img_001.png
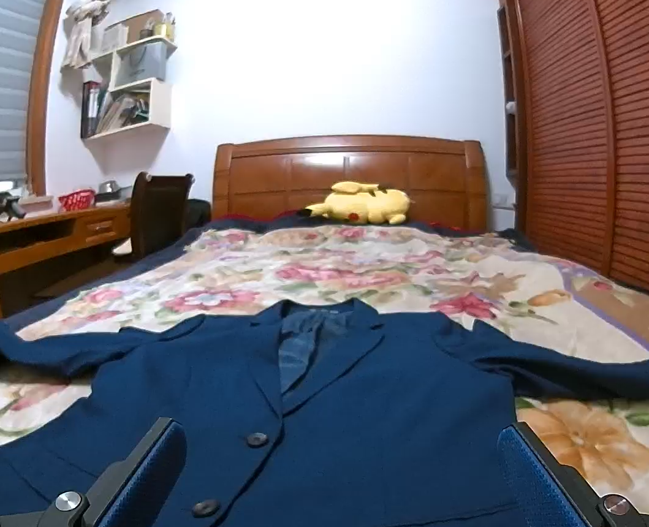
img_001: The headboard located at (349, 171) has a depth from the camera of 1.93 m.
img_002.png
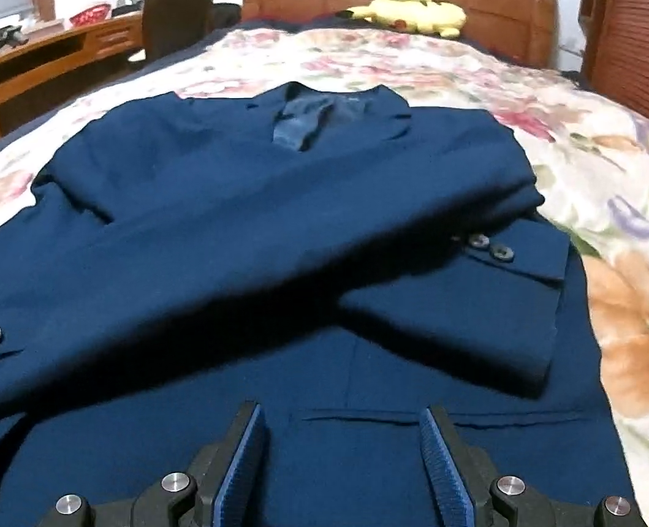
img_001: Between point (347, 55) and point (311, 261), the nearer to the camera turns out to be point (311, 261).
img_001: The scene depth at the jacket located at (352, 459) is 0.26 m.
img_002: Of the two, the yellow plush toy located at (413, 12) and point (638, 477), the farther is the yellow plush toy located at (413, 12).
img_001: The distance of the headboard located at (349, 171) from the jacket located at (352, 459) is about 1.79 m.
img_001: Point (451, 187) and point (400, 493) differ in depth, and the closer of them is point (400, 493).
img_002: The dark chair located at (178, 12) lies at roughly 1.11 m from the camera.
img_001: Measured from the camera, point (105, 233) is 1.67 m away.
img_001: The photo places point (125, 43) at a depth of 1.87 m.
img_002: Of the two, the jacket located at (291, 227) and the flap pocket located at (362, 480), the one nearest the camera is the flap pocket.
